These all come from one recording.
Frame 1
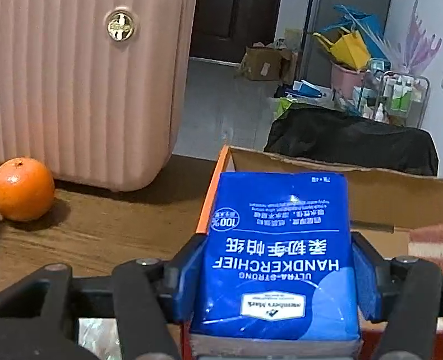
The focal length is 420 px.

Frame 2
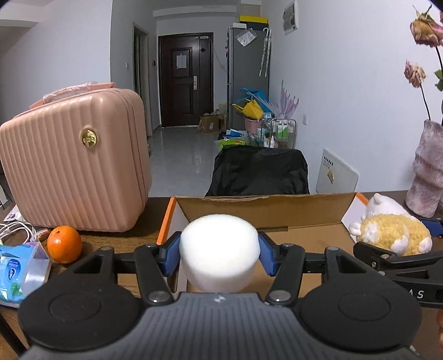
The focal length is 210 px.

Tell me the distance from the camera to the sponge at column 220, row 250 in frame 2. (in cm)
Its depth is about 11.7 cm.
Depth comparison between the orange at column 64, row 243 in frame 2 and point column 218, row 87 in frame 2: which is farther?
Point column 218, row 87 in frame 2, I'd say.
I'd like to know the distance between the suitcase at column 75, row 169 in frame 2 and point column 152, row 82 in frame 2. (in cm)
I get 398.7 cm.
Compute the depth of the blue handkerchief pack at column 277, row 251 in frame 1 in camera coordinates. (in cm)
That's 13.7 cm.
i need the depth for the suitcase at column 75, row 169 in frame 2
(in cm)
Looks like 25.2 cm.
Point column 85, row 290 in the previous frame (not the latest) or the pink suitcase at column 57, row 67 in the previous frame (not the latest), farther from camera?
Farther: the pink suitcase at column 57, row 67 in the previous frame (not the latest)
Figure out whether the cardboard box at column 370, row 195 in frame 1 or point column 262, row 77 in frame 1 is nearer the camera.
That's the cardboard box at column 370, row 195 in frame 1.
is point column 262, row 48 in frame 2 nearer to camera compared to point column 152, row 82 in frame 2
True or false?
true
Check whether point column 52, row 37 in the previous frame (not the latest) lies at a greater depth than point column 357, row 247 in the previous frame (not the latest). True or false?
true
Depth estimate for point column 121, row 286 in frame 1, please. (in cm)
9.6 cm.
